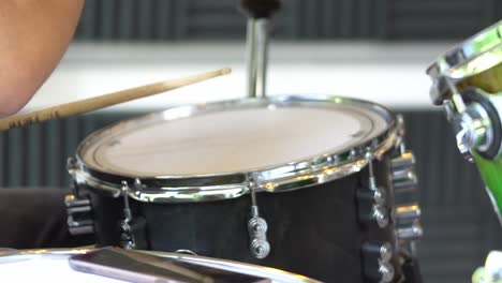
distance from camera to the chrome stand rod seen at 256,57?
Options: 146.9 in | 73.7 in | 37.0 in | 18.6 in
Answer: 73.7 in
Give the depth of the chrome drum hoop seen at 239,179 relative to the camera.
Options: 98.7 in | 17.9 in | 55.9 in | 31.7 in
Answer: 55.9 in
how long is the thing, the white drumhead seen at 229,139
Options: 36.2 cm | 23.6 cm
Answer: 36.2 cm
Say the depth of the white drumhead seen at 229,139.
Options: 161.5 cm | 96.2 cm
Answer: 161.5 cm
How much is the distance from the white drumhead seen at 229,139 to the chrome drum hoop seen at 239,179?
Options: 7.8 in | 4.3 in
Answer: 7.8 in
